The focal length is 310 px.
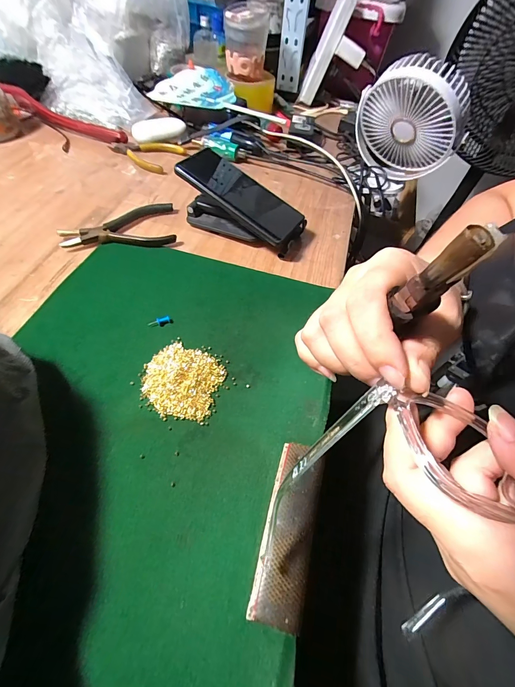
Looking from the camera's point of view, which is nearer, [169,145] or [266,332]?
[266,332]

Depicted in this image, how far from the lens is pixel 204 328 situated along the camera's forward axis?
0.333 metres

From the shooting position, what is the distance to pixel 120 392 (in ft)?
0.933

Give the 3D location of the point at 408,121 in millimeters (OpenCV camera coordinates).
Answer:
(211, -311, 433)

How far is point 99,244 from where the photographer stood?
38.8 cm

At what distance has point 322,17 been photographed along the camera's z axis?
662 millimetres

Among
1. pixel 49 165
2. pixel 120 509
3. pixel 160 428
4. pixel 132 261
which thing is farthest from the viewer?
pixel 49 165

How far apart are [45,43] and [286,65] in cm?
45.8

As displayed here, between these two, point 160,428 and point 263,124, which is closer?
point 160,428

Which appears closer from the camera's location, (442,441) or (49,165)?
(442,441)

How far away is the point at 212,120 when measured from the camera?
54.8 centimetres

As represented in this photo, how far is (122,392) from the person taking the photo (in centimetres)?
28.4

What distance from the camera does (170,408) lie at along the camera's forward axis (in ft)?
0.896

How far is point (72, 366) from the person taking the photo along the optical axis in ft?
0.968

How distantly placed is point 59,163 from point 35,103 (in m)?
0.157

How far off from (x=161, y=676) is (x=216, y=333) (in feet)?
0.838

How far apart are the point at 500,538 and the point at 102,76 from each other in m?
0.801

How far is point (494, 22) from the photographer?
60.5 cm

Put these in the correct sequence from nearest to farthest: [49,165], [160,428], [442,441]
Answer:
[442,441] < [160,428] < [49,165]

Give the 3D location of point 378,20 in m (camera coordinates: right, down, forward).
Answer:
(0.249, -0.667, 0.639)

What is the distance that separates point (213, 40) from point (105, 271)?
62.9 cm

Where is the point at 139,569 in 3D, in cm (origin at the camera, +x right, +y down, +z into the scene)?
(-8.2, 15.6, 21.4)

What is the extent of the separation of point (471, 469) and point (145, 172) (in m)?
0.555
